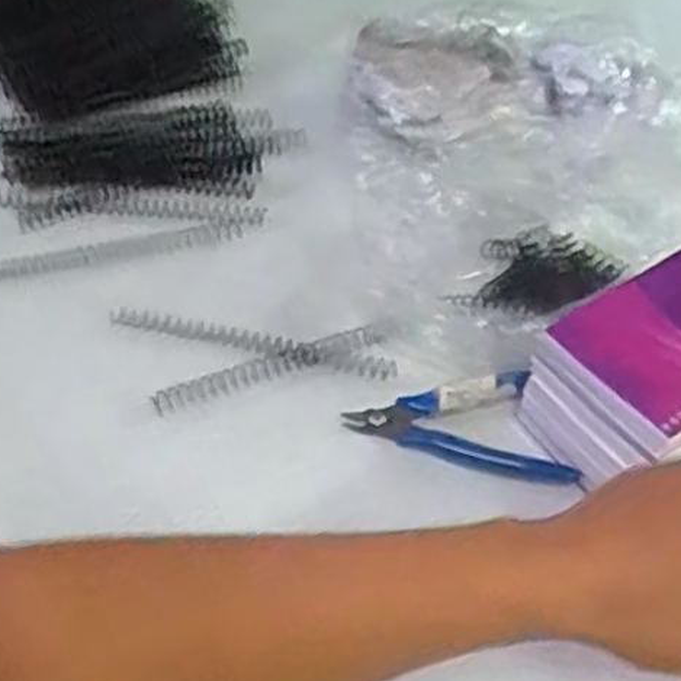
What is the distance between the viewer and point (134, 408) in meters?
0.477

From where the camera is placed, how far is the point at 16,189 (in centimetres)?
56.5

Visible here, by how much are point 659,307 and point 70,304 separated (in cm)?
31.8

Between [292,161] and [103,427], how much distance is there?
9.48 inches

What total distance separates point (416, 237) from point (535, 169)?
0.336 feet

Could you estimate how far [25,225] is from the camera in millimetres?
557

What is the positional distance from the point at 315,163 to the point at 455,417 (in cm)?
20.9

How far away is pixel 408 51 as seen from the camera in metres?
0.618

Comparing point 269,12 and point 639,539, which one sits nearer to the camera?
point 639,539

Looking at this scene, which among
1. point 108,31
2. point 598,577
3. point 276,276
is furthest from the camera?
point 108,31

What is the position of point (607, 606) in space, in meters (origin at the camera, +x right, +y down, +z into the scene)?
(0.088, 0.088, 0.314)

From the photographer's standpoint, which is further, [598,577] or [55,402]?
[55,402]

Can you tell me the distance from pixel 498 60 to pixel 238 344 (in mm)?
263

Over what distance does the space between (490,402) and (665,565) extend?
197 mm

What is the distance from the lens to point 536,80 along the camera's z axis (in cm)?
60.4

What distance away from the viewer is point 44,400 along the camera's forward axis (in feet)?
1.578

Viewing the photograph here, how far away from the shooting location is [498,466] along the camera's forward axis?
47.7cm

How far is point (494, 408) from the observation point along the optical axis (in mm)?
504

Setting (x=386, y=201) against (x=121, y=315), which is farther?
(x=386, y=201)

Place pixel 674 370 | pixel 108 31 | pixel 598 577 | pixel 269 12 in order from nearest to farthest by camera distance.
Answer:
1. pixel 598 577
2. pixel 674 370
3. pixel 108 31
4. pixel 269 12

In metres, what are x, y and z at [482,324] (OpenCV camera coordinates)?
(0.079, -0.009, 0.533)

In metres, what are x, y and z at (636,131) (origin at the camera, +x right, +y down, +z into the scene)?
(0.178, -0.126, 0.583)

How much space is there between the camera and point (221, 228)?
0.573m
